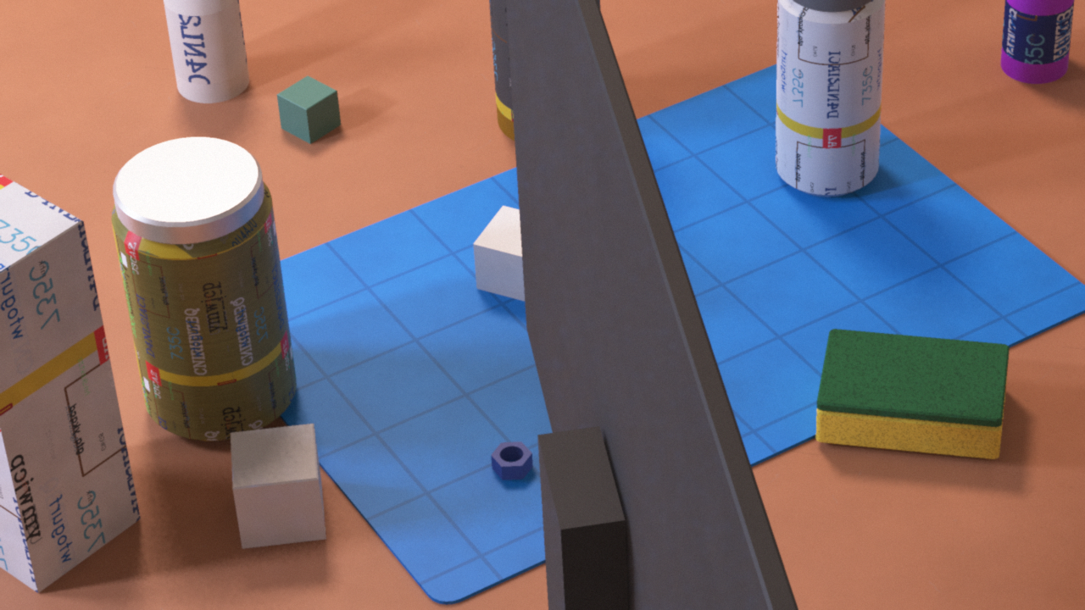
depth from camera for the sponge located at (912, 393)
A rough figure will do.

roughly 1.5 m

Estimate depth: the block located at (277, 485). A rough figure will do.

roughly 1.4 m

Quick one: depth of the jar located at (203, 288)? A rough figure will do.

roughly 1.4 m

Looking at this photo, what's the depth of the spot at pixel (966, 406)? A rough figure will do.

roughly 1.5 m

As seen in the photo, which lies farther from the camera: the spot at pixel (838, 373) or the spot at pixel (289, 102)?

the spot at pixel (289, 102)

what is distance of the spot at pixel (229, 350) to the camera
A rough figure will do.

roughly 1.5 m

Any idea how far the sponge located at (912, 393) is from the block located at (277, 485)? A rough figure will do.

roughly 0.3 m

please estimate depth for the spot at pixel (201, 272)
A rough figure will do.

roughly 1.4 m

